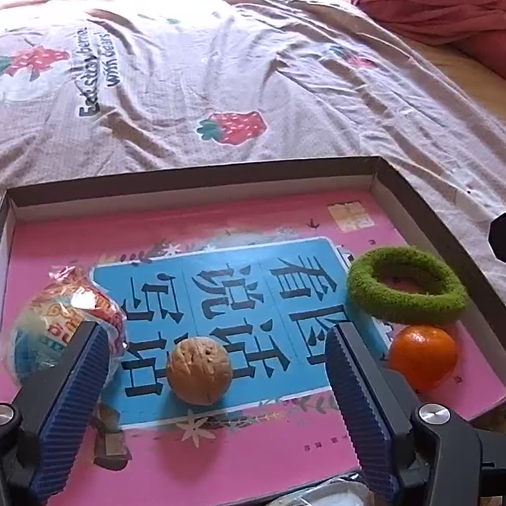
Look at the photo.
[request] Were the green scrunchie exchanged with an item placed at the very middle of the picture, in which direction, right or left, would the green scrunchie be carried?
[reply] left
[request] Suppose the walnut is centered in the frame; which way should the camera turn to center the green scrunchie instead, right or left?
[reply] right
